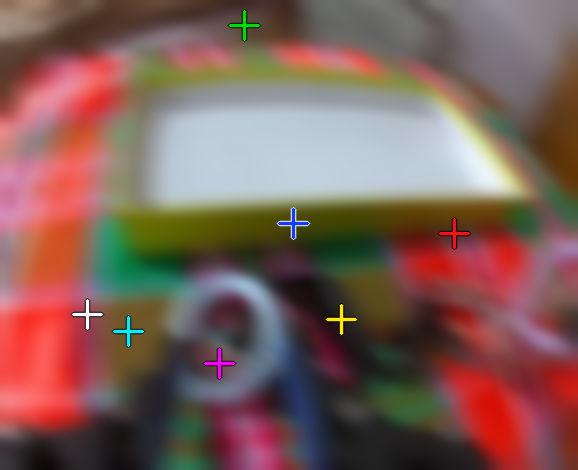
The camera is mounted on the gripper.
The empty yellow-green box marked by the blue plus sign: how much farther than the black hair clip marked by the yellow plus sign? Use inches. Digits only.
0.9
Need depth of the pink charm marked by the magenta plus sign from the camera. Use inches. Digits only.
4.8
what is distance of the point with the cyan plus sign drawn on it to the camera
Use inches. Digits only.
5.2
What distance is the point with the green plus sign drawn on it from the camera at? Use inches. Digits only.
24.7
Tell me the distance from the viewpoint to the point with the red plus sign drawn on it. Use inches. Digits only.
8.4
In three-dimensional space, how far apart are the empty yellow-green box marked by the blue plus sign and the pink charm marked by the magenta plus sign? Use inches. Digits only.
3.0
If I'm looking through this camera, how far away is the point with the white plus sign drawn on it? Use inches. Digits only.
5.1
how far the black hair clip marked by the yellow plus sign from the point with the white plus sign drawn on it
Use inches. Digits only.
4.5
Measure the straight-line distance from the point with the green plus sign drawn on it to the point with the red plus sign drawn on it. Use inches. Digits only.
25.4
